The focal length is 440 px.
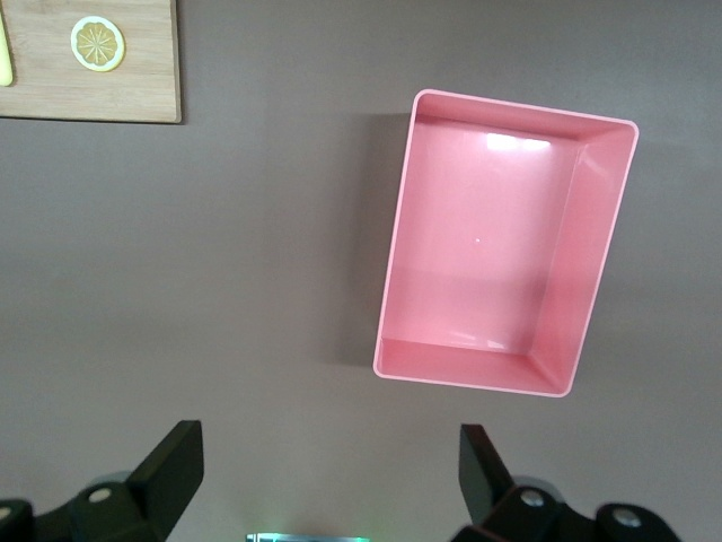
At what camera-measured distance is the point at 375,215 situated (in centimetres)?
56.9

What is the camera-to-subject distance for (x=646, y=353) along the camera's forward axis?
24.45 inches

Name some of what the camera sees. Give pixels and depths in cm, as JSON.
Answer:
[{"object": "bin", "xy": [495, 243], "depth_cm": 57.9}]

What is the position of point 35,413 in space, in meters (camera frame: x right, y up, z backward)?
(-0.474, -0.204, -0.624)

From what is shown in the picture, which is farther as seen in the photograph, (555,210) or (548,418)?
(548,418)

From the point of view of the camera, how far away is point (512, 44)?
52.4 cm

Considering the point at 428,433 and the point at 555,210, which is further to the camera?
the point at 428,433

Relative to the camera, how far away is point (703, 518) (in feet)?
2.256

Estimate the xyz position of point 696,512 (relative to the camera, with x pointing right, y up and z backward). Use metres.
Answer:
(0.525, -0.377, -0.685)

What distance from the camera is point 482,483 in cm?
11.9

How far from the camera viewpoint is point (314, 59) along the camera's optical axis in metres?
0.524

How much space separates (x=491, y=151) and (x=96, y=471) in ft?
2.389

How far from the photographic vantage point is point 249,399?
627mm

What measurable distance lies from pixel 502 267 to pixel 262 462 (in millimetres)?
452

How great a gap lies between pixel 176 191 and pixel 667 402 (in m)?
0.755

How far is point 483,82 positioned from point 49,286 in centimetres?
62.5

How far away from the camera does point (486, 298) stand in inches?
23.49

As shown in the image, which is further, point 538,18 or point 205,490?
point 205,490
